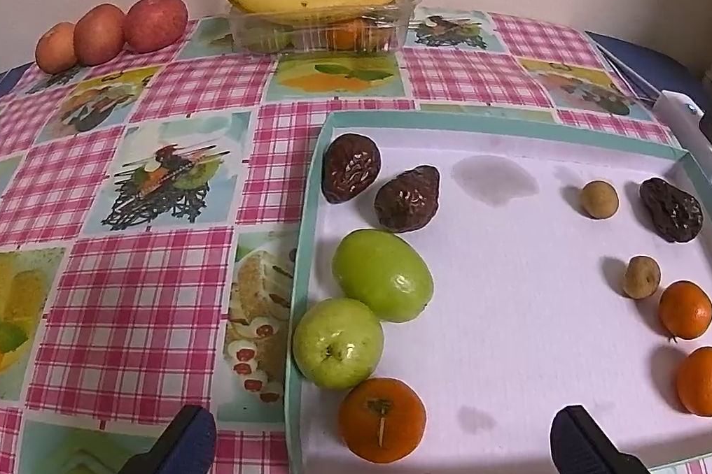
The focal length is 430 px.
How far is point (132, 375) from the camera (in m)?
0.19
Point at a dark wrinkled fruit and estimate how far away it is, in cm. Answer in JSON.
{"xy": [403, 202], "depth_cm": 21.8}
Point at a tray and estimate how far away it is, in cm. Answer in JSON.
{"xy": [528, 328], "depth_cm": 21.0}
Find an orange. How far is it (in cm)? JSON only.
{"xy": [706, 379], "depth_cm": 16.7}
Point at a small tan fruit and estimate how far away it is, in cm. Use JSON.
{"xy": [640, 278], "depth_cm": 20.8}
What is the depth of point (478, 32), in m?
0.41
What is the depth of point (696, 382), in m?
0.17
